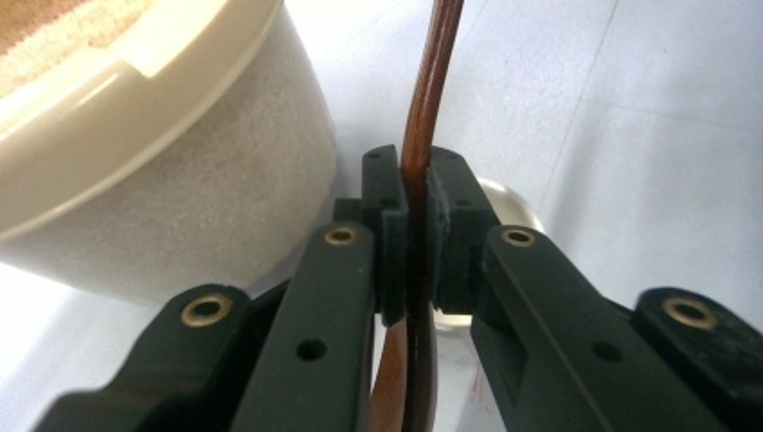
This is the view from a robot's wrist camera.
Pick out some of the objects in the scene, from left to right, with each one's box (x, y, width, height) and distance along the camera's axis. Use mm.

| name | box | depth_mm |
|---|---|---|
| beige plastic container | [0, 0, 337, 301] | 132 |
| white round lid | [0, 0, 283, 241] | 99 |

